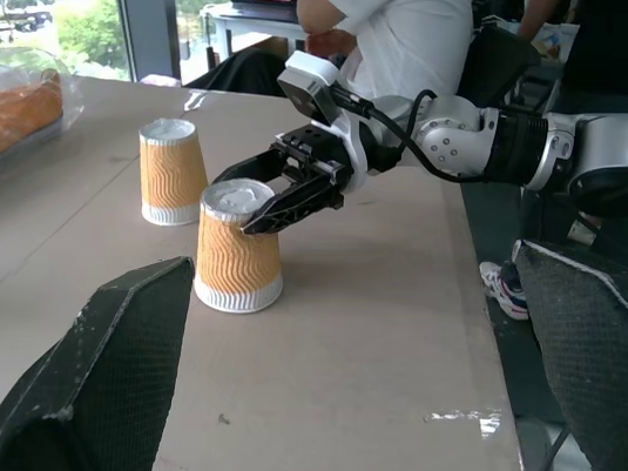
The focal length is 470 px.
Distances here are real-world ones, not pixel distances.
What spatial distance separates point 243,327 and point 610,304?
0.294 m

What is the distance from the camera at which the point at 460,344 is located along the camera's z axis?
0.343m

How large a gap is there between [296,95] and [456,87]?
0.697m

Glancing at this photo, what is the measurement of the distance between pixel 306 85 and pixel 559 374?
26.7 centimetres

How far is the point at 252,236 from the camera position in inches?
13.10

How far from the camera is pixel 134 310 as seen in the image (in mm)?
72

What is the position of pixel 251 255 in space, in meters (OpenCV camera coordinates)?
(-0.045, 0.014, 0.340)

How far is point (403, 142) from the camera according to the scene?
1.218 feet

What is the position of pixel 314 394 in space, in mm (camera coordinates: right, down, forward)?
(0, 102, 298)

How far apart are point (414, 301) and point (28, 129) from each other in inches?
18.09

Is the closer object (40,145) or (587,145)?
(587,145)

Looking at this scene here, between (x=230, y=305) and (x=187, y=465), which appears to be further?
(x=230, y=305)

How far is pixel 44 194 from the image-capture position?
473 millimetres

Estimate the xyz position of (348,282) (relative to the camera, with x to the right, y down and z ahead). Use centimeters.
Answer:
(2.9, 3.9, 39.2)

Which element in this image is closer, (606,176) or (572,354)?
(572,354)

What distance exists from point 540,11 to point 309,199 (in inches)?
40.73

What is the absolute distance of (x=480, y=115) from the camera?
1.253 ft

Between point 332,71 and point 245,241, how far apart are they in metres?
0.132

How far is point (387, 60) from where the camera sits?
3.070ft

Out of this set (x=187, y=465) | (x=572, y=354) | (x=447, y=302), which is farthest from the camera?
(x=447, y=302)

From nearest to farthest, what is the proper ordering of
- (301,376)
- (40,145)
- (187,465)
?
1. (187,465)
2. (301,376)
3. (40,145)

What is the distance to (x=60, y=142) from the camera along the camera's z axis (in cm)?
57.4

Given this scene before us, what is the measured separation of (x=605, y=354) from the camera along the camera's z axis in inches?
2.75
